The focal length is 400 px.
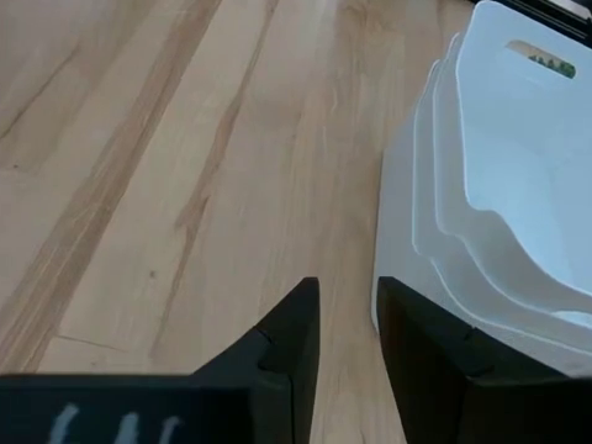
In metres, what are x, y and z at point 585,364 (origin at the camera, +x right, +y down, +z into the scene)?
(0.128, 0.063, 0.172)

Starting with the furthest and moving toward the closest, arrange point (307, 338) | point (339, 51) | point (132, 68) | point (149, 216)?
point (339, 51) > point (132, 68) > point (149, 216) > point (307, 338)

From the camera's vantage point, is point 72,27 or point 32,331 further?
point 72,27

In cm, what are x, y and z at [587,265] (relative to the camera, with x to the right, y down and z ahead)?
(18.1, 2.7, 24.1)

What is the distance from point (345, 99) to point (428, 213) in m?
0.189

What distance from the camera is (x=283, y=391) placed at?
0.165 ft

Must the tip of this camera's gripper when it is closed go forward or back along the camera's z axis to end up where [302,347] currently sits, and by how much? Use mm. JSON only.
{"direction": "back", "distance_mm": 41}

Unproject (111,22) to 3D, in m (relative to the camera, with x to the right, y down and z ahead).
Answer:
(-0.137, -0.149, 0.303)

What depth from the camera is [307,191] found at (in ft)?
0.918

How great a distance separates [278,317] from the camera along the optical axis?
3.10 inches

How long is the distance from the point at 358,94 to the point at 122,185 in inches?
8.46

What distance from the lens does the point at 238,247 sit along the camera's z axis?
0.242 meters

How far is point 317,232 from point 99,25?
22.1cm

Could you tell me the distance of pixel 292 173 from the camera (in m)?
0.284

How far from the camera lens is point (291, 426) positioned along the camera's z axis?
58 mm

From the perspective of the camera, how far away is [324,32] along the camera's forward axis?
1.263 ft

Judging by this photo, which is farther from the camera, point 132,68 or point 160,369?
point 132,68

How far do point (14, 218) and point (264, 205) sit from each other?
0.136 metres

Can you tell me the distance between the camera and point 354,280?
0.839ft

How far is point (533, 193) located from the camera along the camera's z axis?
0.294 metres

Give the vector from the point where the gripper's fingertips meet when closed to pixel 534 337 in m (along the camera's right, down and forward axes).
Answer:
(0.084, 0.028, 0.051)

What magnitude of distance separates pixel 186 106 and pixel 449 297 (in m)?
0.216

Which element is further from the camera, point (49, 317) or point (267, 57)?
point (267, 57)

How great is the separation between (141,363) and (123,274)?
0.155 feet

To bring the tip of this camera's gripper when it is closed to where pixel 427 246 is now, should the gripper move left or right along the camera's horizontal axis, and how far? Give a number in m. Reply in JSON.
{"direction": "right", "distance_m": 0.046}

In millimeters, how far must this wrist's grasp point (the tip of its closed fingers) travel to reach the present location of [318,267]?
144

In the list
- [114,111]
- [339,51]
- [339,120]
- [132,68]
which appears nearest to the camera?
[114,111]
